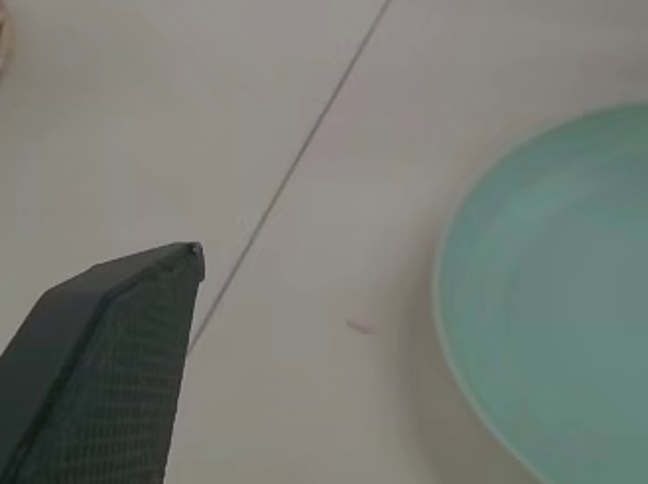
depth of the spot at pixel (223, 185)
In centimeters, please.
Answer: 35.2 centimeters
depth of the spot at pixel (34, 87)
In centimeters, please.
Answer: 42.7 centimeters
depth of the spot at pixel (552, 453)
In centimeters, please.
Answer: 23.2 centimeters
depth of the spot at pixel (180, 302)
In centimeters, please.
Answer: 9.7 centimeters
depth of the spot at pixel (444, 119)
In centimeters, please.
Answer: 35.9 centimeters
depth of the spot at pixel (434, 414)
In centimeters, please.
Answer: 25.7 centimeters
